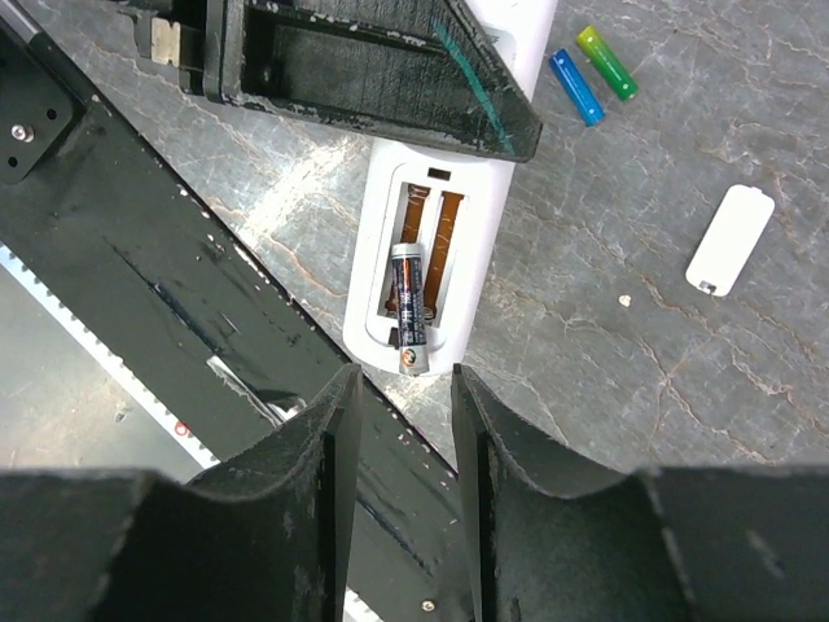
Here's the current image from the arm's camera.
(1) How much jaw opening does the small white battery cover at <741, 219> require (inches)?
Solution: 1.1 inches
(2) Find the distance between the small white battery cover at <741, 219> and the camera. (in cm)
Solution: 28.0 centimeters
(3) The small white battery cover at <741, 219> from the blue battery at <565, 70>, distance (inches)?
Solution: 5.1 inches
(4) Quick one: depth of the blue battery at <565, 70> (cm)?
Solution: 26.8 centimeters
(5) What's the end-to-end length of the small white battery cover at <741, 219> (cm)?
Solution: 6.3 centimeters
